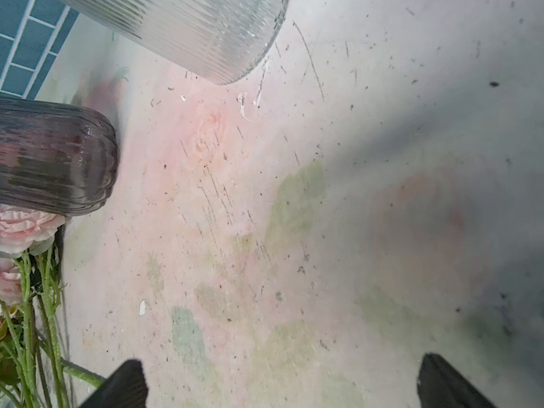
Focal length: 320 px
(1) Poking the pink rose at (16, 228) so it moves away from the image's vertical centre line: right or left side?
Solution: right
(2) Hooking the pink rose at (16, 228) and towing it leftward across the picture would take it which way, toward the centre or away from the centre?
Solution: away from the centre
